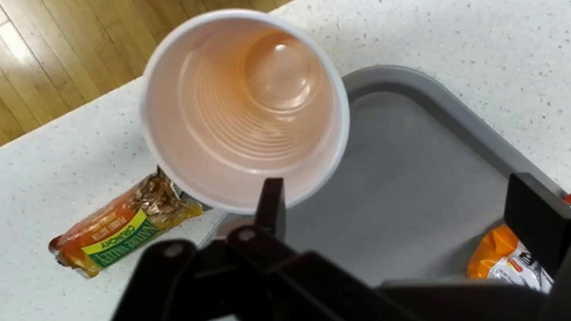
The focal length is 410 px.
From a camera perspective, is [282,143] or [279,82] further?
[279,82]

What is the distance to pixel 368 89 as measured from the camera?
0.909ft

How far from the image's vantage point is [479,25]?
260mm

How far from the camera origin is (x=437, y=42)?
26.7cm

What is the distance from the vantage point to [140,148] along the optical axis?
32.8 cm

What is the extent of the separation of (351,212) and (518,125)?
0.137 metres

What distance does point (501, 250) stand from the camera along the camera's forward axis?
28.3 centimetres

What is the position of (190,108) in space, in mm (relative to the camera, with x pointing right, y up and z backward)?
(-48, 27, -213)

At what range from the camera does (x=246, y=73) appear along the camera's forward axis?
0.283 metres

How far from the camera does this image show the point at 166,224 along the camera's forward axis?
1.058 feet

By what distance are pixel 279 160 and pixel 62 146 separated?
200mm

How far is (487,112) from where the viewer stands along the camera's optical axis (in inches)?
11.02

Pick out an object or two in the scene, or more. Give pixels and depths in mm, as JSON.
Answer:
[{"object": "orange cup", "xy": [224, 116], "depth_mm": 246}, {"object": "orange-and-white packet", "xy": [495, 251], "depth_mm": 285}]

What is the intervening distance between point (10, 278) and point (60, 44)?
3.433 ft

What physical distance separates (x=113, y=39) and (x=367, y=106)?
112.5cm

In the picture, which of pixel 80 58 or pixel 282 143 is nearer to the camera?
pixel 282 143

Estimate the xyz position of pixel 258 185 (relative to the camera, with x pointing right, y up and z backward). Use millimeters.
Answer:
(-14, -13, -213)

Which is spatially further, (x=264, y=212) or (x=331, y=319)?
(x=264, y=212)
